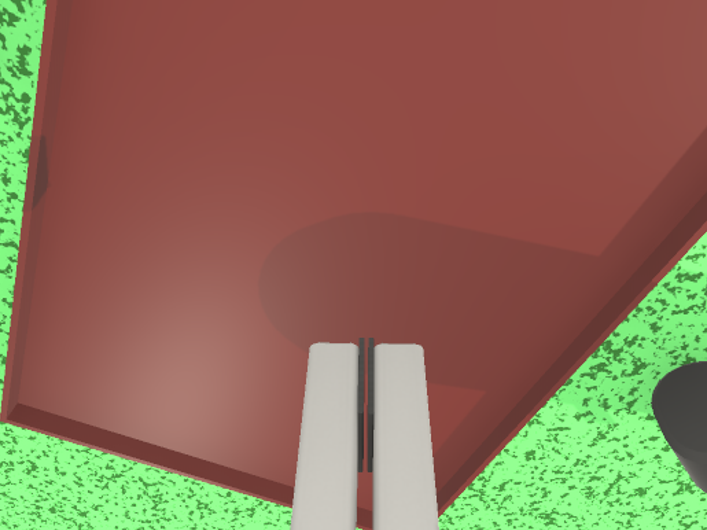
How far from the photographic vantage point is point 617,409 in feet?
0.705

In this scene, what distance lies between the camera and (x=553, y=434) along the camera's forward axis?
225mm

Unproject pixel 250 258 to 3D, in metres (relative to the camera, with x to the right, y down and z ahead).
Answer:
(-0.032, -0.002, 0.182)

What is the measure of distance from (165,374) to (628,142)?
0.171 meters

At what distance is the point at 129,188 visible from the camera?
0.559ft

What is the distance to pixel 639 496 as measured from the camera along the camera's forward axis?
0.244 m

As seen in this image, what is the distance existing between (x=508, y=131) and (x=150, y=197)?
0.340 feet

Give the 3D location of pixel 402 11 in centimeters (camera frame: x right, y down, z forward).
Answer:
(1.2, -6.0, 13.7)

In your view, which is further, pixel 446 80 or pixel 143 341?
pixel 143 341

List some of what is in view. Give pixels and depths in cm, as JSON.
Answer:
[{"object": "tray", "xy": [374, 169], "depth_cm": 16.2}]

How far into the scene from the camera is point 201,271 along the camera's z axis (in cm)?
18.6

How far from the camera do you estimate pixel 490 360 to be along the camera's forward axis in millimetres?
200

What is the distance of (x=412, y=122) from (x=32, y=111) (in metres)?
0.105

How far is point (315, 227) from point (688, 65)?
0.106 metres

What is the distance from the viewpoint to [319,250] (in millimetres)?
179

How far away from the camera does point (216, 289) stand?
19.0 centimetres
